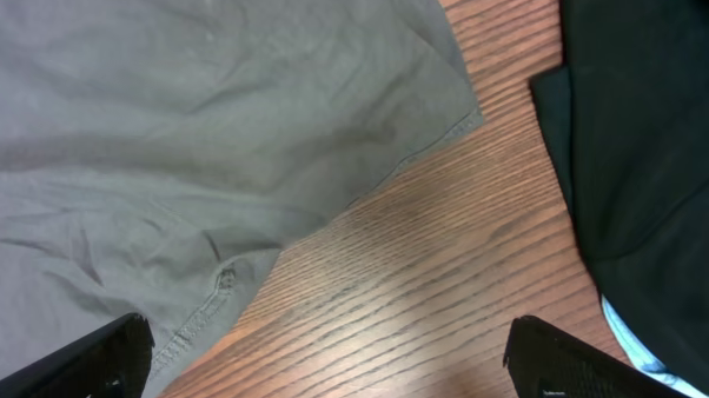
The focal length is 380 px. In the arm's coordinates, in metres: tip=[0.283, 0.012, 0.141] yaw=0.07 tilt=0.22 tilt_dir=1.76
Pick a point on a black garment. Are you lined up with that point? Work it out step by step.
Black garment: at (623, 100)
Going straight down, the gripper lands at: (335, 199)
Gap right in the picture ≈ 0.162 m
Gap up in the picture ≈ 0.062 m
Picture right, in the arm's axes = (cos(yaw), sin(yaw)) = (cos(0.07), sin(0.07)) = (0.998, 0.070)
Picture up, in the arm's axes = (-sin(yaw), cos(yaw)) = (-0.070, 0.998)
Move = gap right × picture right + gap up × picture up = 0.162 × (0.998, 0.070) + 0.062 × (-0.070, 0.998) = (0.157, 0.073) m
New position = tip + move = (0.283, 0.012) + (0.157, 0.073) = (0.440, 0.085) m
Length of the move = √(0.157² + 0.073²) = 0.173 m
Lined up (within 0.02 m)? 0.173 ≥ 0.02, so no
